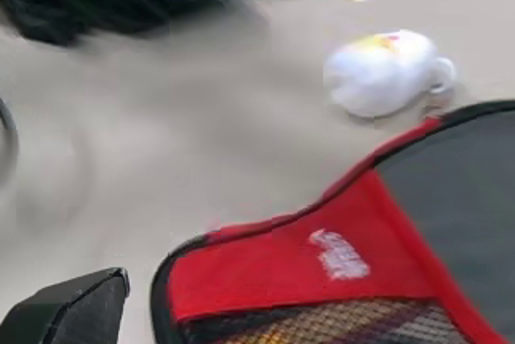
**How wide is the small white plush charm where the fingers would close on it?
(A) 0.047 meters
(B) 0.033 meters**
(A)

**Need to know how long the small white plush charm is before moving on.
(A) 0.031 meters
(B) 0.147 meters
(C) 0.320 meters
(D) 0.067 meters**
(D)

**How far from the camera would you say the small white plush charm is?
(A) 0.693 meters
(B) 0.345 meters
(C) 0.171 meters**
(B)

